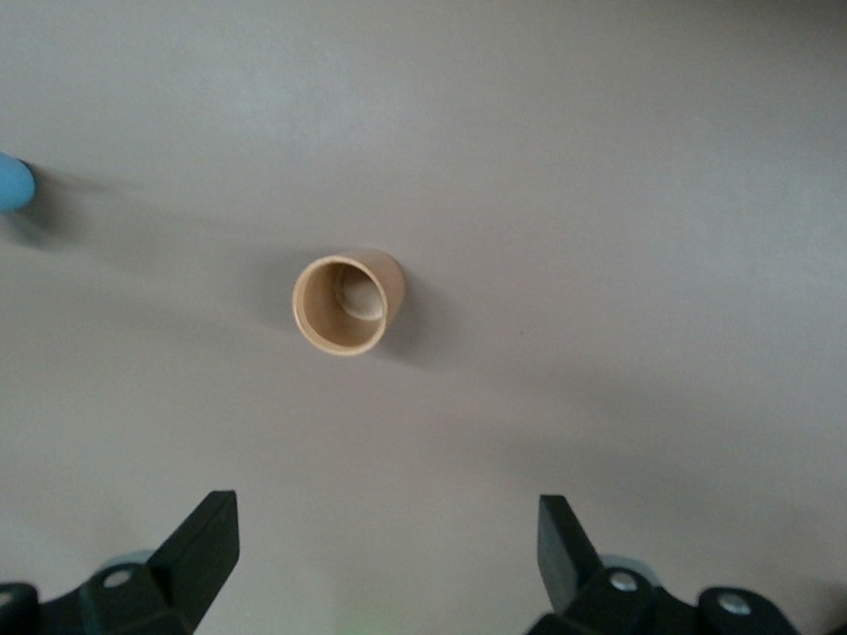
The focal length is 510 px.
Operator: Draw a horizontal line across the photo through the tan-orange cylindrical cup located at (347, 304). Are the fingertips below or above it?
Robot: The fingertips appear below the tan-orange cylindrical cup located at (347, 304) in the photo.
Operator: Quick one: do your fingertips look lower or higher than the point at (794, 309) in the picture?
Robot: In the picture, the fingertips appear lower than the point at (794, 309).
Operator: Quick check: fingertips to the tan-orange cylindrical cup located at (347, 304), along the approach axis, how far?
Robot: Close to 36.5 centimetres.
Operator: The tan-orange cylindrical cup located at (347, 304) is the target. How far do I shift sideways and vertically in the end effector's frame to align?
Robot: Move the gripper 6.7 centimetres left and 3.3 centimetres up.
